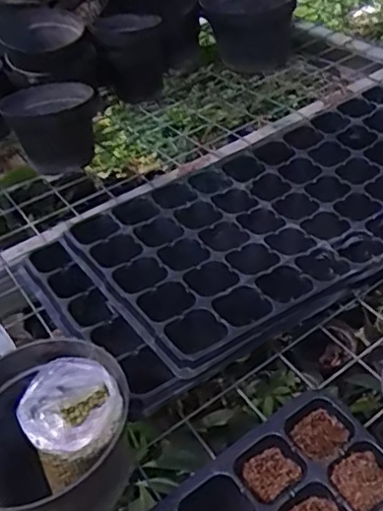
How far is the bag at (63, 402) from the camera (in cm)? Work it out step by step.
Endpoints: (16, 409), (123, 409)
Actual size ~ 7.4 cm
Size in the image = 123 - 16 = 107 px
Focal length ~ 580 px
Distance from the camera = focal length * actual size / size in the image = 580 * 7.4 / 107 = 40.1 cm
